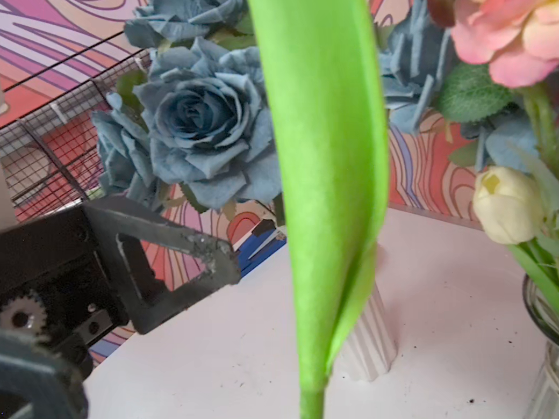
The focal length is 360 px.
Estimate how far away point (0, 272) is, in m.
0.133
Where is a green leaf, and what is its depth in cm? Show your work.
Location: (473, 97)
Opposite edges: (450, 73), (487, 116)
Size in pixels = √((487 − 450)² + (116 − 73)²) = 57 px
Physical size ≈ 2.8 cm
Distance = focal length × physical size / size in pixels = 360 × 2.8 / 57 = 17.7 cm
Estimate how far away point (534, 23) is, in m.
0.116
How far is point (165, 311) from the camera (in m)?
0.193
